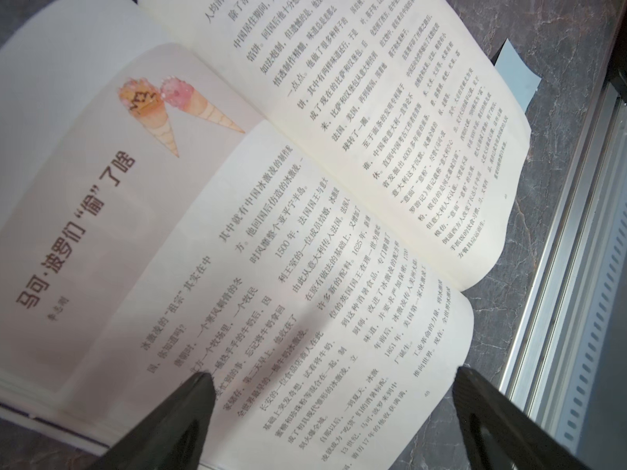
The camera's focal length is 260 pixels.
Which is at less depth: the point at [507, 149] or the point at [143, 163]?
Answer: the point at [143, 163]
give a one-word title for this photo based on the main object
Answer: book
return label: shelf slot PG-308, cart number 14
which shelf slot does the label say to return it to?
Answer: slot PG-308
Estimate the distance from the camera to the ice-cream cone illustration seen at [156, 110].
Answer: 4.7 inches
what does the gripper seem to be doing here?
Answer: hovering over open pages
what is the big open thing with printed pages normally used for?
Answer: reading
